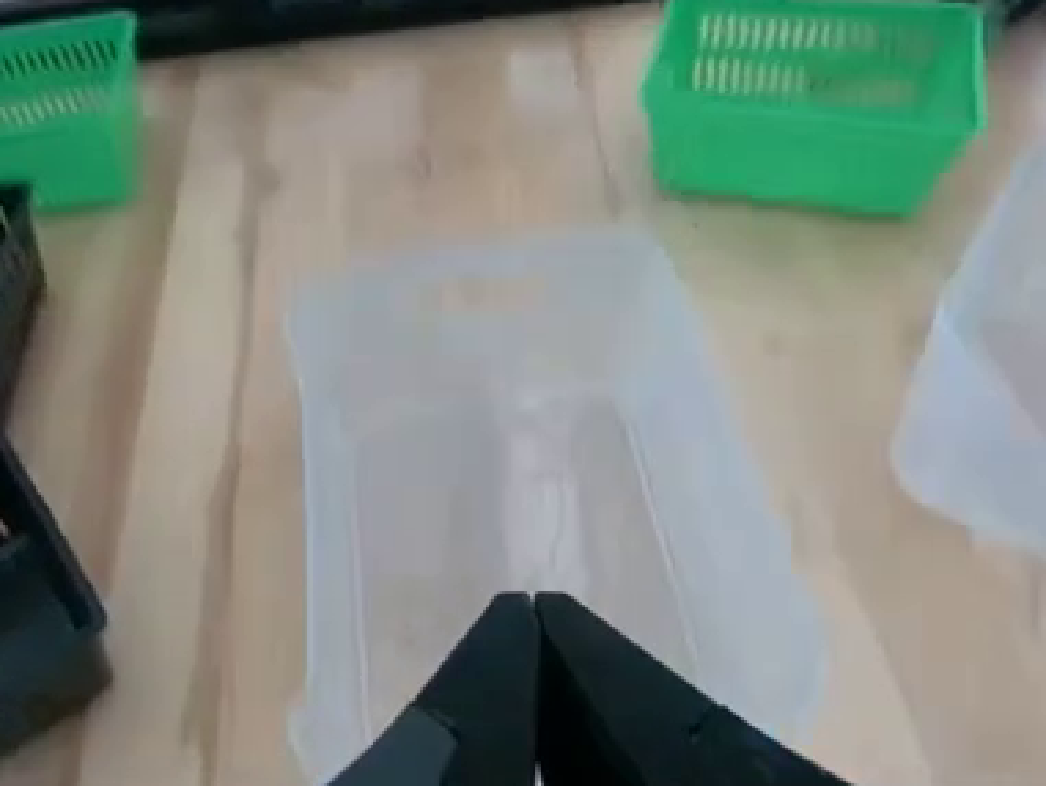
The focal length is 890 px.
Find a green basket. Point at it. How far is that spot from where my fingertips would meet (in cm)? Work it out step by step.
Where the fingertips would meet: at (526, 625), depth ≈ 10.9 cm
Green basket: at (808, 114), depth ≈ 39.7 cm
Forward = object depth - fingertip depth = 39.7 - 10.9 = 28.8 cm
Right of the fingertips ≈ 15.5 cm
Down from the fingertips ≈ -18.0 cm
Straight-line distance = √(forward² + right² + down²) = √(28.8² + 15.5² + (-18.0)²) = 37.3 cm
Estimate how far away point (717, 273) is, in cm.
41.3
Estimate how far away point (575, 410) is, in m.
0.372
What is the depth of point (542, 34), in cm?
54.6
